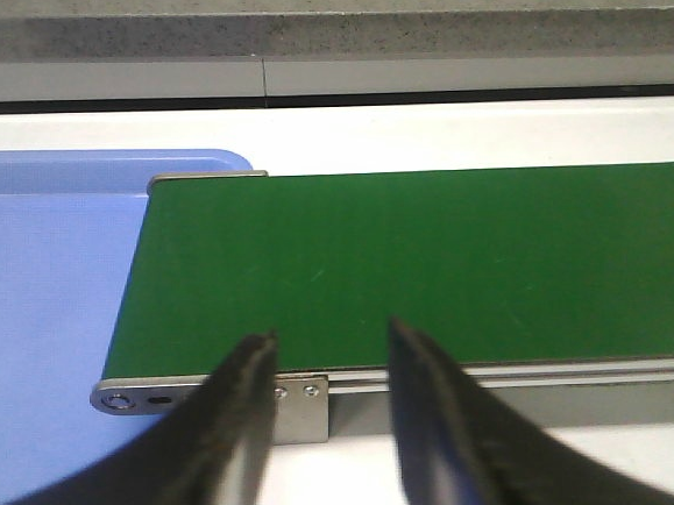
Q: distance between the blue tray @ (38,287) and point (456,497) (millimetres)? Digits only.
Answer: 391
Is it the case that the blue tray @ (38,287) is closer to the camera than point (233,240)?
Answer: nope
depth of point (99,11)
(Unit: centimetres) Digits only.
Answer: 48.6
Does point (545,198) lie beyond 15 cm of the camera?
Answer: yep
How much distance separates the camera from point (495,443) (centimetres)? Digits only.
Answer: 7.8
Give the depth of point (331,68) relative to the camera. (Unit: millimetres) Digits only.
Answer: 537
